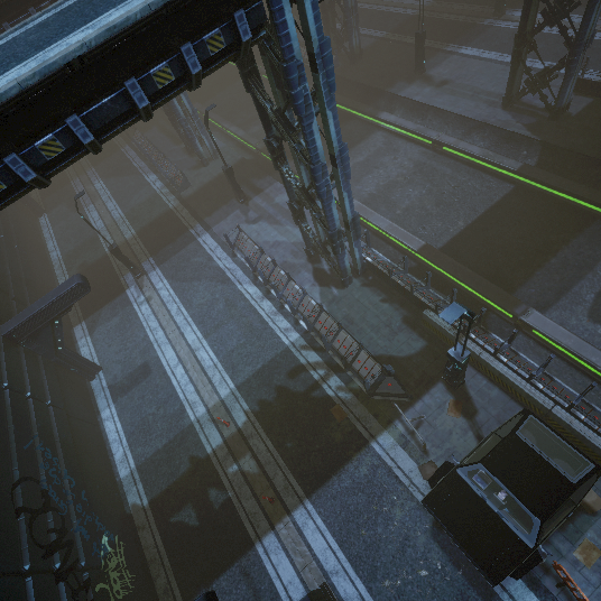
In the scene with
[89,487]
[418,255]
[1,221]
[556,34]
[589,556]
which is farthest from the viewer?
[556,34]

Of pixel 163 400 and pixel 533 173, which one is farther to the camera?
pixel 533 173

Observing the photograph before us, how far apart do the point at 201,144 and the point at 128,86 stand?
21.2 metres

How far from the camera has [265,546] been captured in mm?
11811

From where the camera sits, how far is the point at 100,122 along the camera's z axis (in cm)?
694

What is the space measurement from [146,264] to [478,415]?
18.3m

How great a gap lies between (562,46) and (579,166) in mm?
10094

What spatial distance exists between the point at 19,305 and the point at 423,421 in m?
17.9

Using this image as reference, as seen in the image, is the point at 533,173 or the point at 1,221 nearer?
the point at 533,173

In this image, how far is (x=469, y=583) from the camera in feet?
33.7

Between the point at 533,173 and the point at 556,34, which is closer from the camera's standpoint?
the point at 533,173

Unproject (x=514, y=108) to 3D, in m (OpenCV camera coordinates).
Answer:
(11.56, -10.50, 20.05)

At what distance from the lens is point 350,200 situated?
13.0 m

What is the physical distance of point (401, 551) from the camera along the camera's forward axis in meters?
11.0

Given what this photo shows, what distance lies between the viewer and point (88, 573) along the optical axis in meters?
9.78

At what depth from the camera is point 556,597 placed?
32.1ft

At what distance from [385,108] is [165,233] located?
16908 mm

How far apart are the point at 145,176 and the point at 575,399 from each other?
27935 mm

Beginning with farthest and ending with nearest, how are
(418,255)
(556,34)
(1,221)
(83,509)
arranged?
(556,34), (1,221), (418,255), (83,509)

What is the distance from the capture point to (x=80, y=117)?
668 centimetres

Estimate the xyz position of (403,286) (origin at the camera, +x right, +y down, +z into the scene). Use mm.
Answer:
(4141, -598, 14924)

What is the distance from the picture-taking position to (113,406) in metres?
16.1

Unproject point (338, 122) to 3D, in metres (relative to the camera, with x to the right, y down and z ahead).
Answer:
(1.08, -5.26, 10.55)
